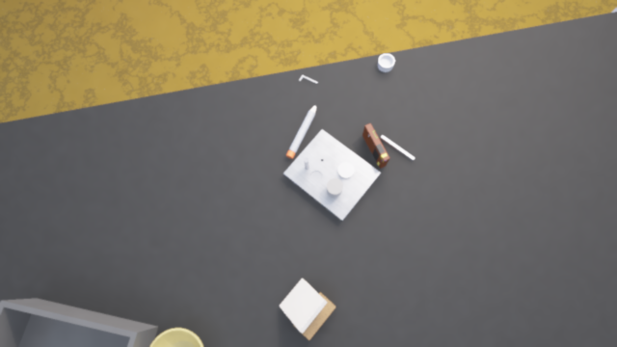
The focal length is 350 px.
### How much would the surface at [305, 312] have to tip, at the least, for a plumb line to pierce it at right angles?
about 45°

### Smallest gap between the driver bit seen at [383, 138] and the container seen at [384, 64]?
about 14.9 cm

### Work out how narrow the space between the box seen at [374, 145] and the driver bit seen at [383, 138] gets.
about 1.7 cm

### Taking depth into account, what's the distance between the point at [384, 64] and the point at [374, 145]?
about 20.9 cm

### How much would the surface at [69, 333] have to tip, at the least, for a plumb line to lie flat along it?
about 90°

